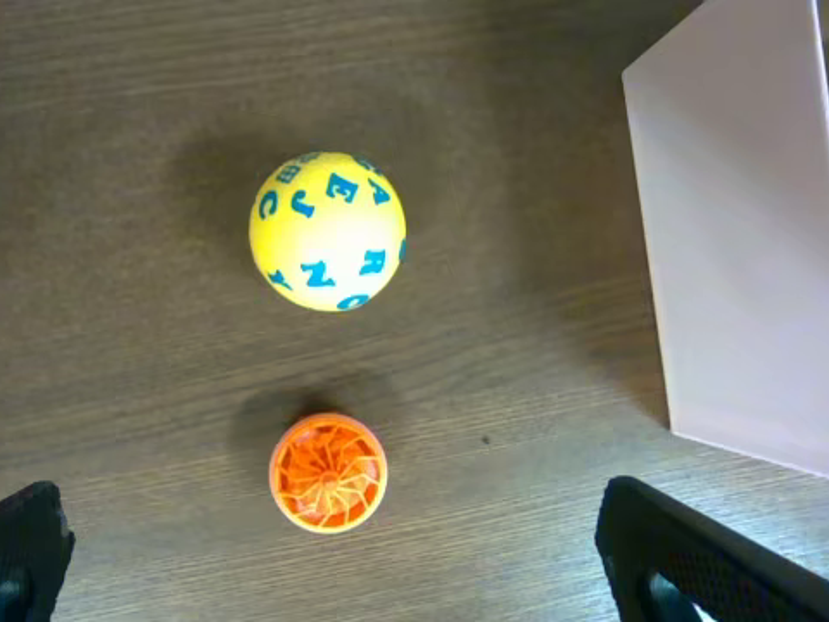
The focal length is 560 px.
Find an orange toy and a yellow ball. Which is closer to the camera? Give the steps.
Orange toy: at (327, 472), depth ~ 24.0 cm
Yellow ball: at (327, 222), depth ~ 21.0 cm
Depths: 21.0 < 24.0
Closer to the camera: yellow ball
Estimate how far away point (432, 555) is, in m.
0.27
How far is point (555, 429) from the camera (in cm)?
27.5
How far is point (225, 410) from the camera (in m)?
0.27
